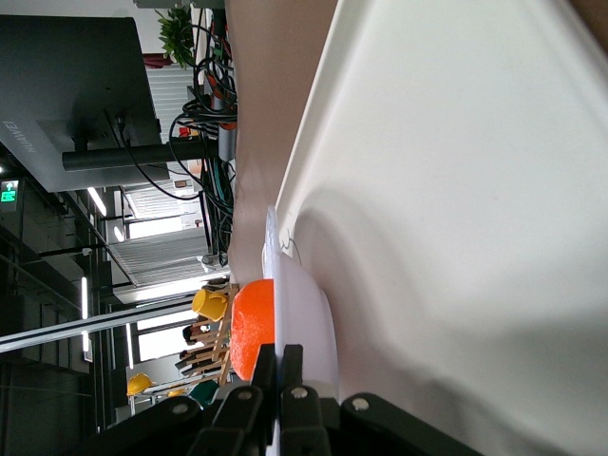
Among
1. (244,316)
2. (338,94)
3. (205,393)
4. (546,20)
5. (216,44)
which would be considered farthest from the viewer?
(205,393)

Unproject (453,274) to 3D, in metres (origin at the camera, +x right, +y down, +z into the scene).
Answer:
(0.047, 0.014, 0.118)

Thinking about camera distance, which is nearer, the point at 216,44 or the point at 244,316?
the point at 244,316

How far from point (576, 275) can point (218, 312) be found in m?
0.954

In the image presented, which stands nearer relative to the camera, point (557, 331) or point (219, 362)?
point (557, 331)

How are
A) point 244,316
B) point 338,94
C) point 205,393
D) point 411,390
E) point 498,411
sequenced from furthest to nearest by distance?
point 205,393 > point 244,316 > point 338,94 > point 411,390 > point 498,411

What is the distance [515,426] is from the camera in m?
0.102

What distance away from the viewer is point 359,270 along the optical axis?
0.189 meters

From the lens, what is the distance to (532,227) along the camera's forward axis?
86 millimetres

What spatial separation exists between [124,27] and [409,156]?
0.633m

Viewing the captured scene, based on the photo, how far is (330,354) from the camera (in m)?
0.188

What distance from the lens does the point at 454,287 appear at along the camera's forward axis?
11.8 centimetres

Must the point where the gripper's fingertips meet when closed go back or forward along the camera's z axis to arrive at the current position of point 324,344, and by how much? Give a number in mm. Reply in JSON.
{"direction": "forward", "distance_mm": 26}

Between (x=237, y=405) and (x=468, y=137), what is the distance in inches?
4.07

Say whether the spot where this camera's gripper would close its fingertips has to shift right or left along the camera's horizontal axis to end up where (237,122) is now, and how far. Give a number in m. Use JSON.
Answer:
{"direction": "left", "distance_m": 0.091}

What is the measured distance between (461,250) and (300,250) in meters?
0.189

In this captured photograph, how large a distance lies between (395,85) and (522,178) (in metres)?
0.062

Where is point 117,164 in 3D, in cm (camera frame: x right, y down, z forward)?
(-40.8, -14.0, 79.0)

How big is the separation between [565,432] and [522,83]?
0.272 ft

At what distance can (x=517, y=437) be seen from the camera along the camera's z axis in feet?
0.334

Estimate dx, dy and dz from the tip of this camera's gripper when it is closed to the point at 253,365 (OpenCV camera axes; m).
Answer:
(-0.021, 0.021, 0.054)

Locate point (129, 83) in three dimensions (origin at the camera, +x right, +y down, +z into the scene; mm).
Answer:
(-326, -270, 672)

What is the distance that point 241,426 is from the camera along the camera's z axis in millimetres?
97

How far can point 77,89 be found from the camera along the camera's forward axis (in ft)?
2.184

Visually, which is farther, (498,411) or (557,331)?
(498,411)

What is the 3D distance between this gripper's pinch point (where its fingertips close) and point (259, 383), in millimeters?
37

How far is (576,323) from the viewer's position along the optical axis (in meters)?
0.080
